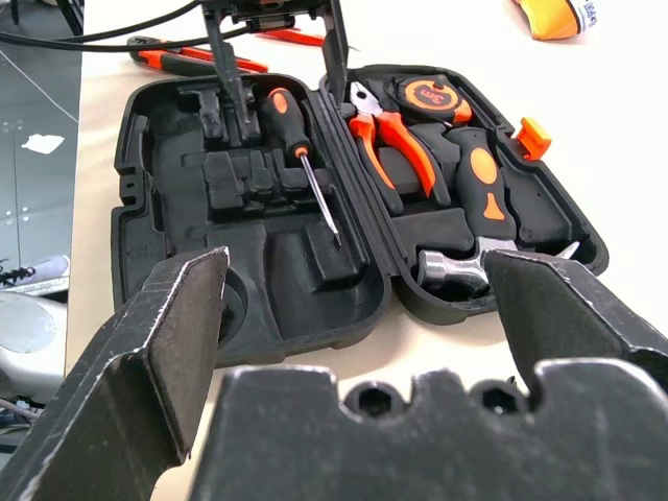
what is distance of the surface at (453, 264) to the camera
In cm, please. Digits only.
23.8
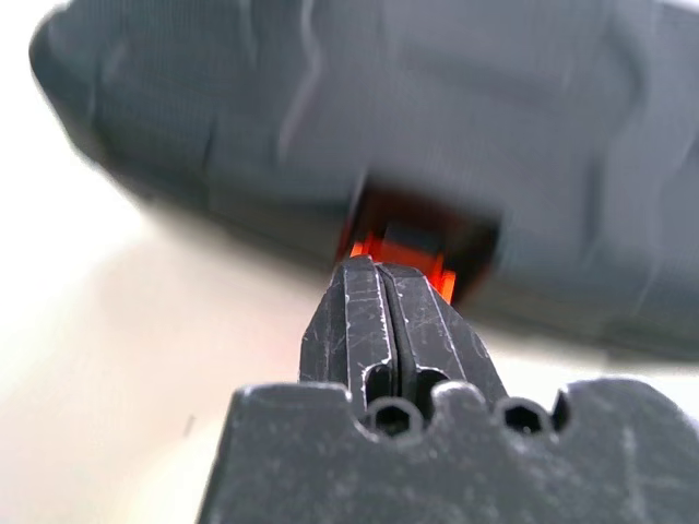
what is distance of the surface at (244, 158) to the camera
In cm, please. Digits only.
10.1
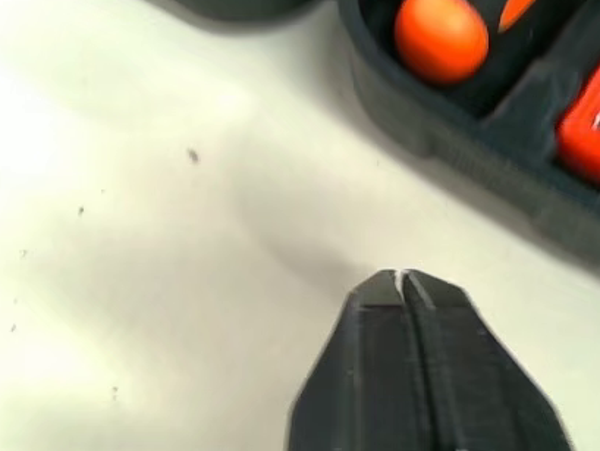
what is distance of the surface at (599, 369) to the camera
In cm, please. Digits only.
11.4
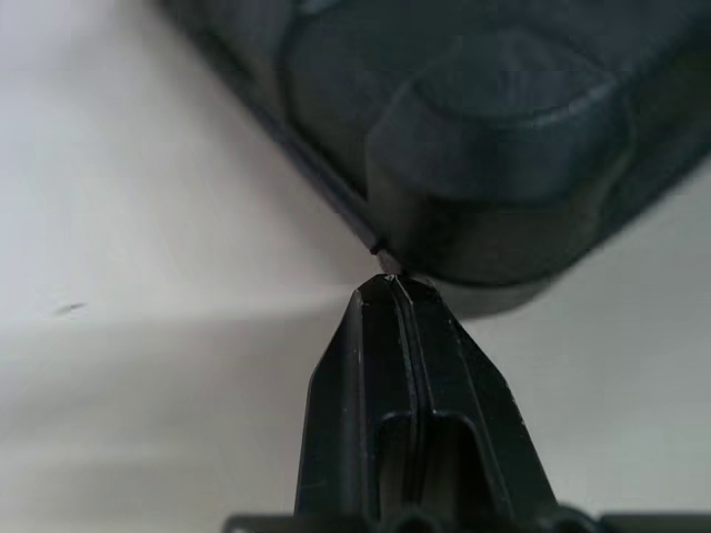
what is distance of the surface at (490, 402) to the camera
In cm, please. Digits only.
6.2
